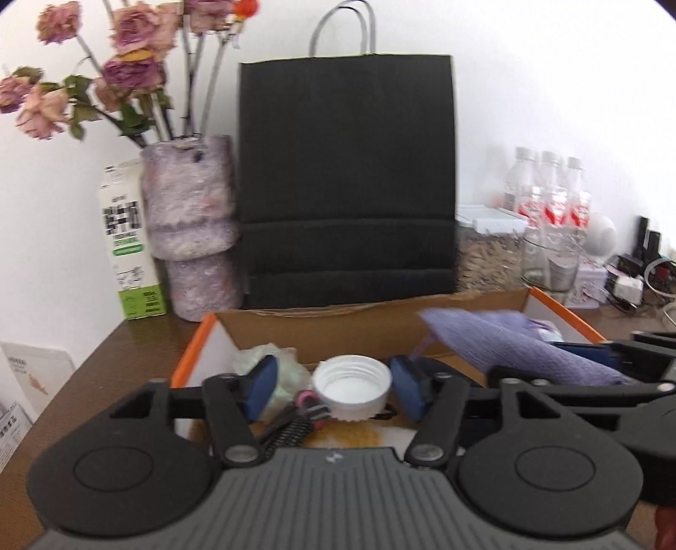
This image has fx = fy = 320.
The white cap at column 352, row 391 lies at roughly 138 millimeters from the camera.
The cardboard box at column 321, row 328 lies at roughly 285 millimeters from the camera.
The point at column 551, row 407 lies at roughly 69 millimeters from the camera.
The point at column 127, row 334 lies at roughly 371 millimeters from the camera.
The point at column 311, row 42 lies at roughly 360 millimeters from the camera.
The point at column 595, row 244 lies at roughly 423 millimeters from the camera.
